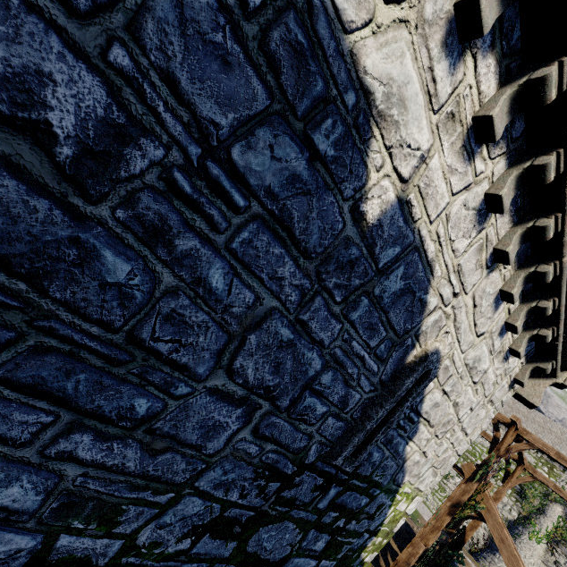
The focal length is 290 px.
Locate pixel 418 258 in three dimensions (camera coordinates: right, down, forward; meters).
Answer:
(1.63, -0.29, 3.45)

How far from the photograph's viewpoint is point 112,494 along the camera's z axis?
2585mm

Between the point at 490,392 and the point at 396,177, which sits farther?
the point at 490,392

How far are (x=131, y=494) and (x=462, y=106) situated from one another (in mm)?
4969

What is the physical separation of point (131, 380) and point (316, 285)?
1.80 metres

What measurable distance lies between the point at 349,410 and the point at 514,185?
11.8ft

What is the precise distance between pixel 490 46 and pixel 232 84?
106 inches

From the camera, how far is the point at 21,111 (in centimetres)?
146

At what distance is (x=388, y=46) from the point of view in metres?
2.28

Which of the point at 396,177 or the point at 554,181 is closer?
the point at 396,177

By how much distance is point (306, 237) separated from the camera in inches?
101

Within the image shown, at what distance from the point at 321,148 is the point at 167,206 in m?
1.29

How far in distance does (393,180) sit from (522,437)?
44.0 feet

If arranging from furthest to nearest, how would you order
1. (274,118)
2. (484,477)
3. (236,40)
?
(484,477) → (274,118) → (236,40)

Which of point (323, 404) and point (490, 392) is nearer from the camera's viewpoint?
point (323, 404)

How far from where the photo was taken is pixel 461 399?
5.76 m

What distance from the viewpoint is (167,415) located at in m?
2.56

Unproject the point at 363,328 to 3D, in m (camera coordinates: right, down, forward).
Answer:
(0.96, 0.54, 3.43)

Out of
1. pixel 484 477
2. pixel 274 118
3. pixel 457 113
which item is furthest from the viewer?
pixel 484 477

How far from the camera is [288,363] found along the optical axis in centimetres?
305

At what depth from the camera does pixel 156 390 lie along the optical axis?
7.93 feet

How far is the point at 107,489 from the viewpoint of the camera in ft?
8.35

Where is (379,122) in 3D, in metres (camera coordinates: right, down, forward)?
(0.83, -1.39, 2.50)
